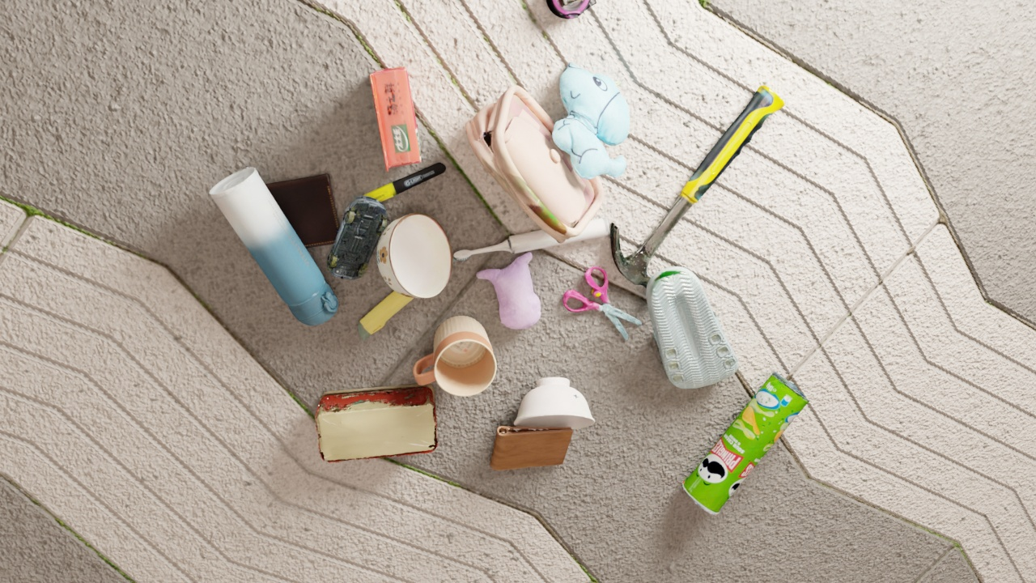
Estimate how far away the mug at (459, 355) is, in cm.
103.4
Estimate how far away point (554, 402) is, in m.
1.060
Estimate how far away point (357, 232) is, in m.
0.978
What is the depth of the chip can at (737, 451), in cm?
116.3
